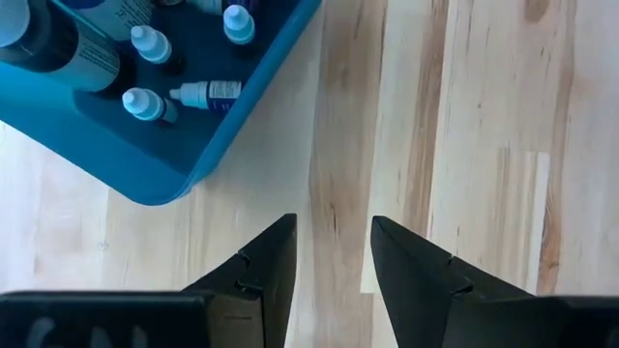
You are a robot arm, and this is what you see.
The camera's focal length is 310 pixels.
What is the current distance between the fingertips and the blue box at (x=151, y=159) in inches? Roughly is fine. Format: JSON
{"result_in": 6}
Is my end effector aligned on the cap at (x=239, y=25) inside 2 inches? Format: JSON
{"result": false}
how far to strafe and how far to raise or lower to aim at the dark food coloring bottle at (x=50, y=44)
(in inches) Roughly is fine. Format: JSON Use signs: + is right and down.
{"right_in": -5, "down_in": -3}
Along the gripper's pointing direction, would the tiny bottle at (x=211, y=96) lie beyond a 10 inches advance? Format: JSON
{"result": false}
